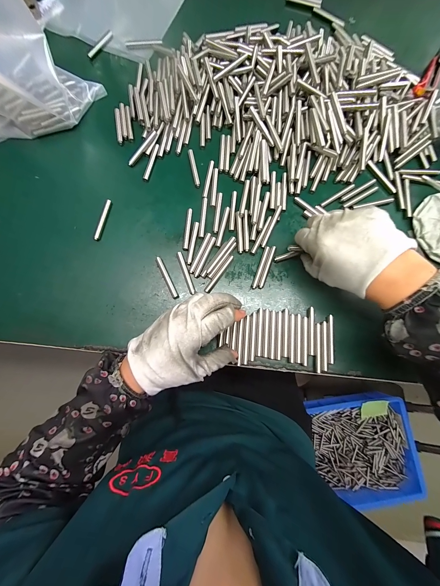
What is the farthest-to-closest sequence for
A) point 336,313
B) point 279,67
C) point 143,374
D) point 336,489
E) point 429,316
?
point 336,489 → point 279,67 → point 336,313 → point 143,374 → point 429,316

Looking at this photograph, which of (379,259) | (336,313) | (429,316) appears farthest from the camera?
(336,313)

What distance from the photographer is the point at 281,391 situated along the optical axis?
0.513 m

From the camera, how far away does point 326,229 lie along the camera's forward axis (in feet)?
0.754

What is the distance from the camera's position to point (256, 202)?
30.6cm

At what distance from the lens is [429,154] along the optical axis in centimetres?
32.7

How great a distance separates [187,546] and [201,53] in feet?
1.870

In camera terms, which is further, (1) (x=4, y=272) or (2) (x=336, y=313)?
(1) (x=4, y=272)

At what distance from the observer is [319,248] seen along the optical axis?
0.757 feet

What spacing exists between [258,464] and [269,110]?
0.461 meters

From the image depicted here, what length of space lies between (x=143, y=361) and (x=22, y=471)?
0.149 meters

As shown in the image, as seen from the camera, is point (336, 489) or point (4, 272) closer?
point (4, 272)

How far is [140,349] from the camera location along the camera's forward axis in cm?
24.2

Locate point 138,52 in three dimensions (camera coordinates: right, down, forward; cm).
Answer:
(-13.4, -39.5, 37.2)

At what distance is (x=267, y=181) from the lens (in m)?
0.317

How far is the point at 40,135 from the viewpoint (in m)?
0.339

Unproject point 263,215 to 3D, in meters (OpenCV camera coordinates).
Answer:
(0.059, -0.104, 0.304)

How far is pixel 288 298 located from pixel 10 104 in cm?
46.5

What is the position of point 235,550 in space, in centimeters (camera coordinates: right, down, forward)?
(1.2, 19.7, 17.3)

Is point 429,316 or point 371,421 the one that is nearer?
point 429,316

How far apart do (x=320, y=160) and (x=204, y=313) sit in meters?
0.276

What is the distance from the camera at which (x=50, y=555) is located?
15.8 cm

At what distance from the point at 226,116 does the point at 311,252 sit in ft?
0.818
